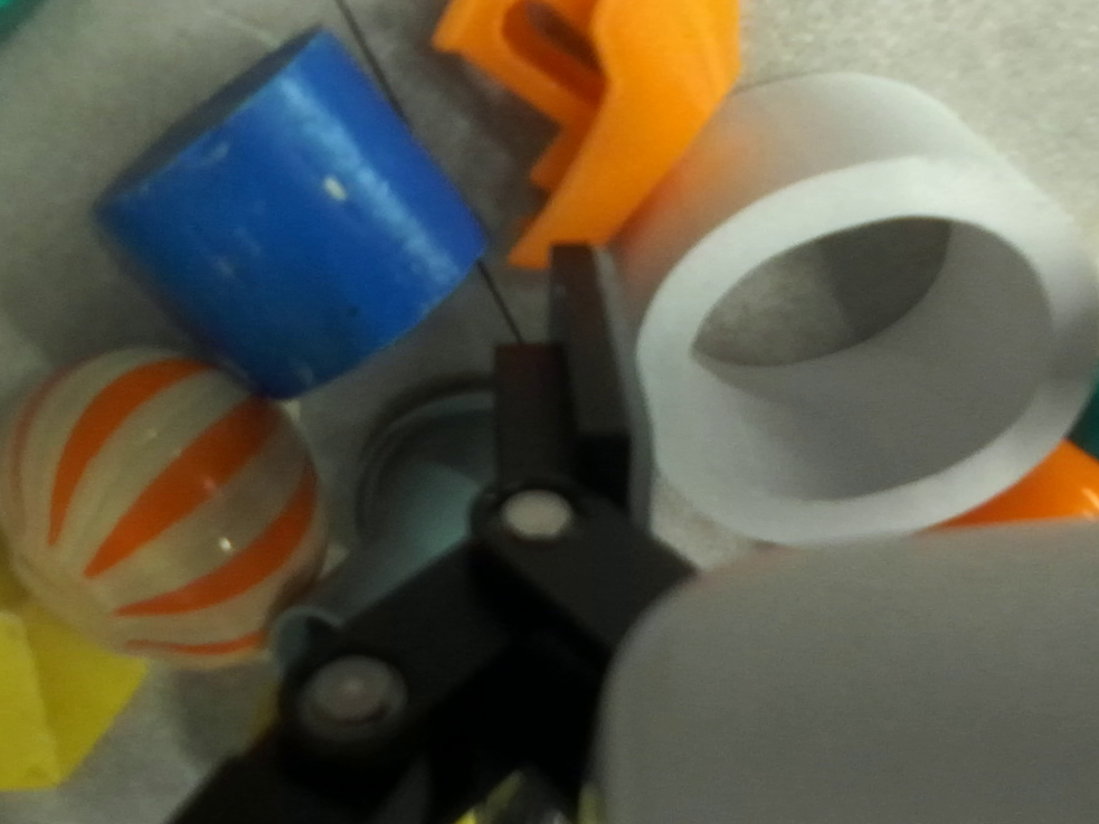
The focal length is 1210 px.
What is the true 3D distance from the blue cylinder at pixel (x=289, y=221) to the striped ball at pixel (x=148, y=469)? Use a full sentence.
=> From the blue cylinder at pixel (x=289, y=221) to the striped ball at pixel (x=148, y=469) it is 4.0 cm.
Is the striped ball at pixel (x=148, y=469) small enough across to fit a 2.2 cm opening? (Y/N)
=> N.
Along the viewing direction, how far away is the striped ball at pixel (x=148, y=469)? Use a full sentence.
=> The striped ball at pixel (x=148, y=469) appears at a camera distance of 16.8 cm.
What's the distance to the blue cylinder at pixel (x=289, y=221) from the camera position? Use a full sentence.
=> The distance between the lens and the blue cylinder at pixel (x=289, y=221) is 16.5 cm.
